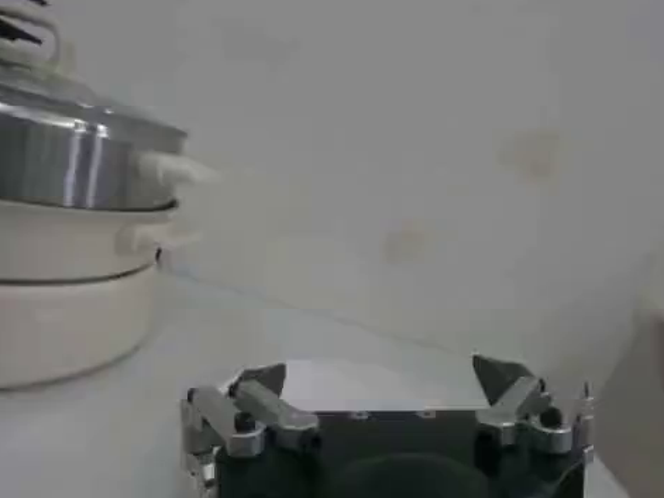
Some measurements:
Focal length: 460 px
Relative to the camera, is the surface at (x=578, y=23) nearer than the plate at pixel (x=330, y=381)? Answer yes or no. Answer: No.
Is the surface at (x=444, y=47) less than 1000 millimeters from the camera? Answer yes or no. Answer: Yes.
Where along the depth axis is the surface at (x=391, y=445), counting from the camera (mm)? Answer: Approx. 120 millimeters.
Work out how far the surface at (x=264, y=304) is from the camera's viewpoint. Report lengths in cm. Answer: Approx. 68.7 centimeters.
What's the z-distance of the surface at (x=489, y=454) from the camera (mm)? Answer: Approx. 121 millimeters.
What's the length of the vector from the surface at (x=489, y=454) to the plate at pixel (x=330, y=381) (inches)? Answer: Approx. 14.1 inches.
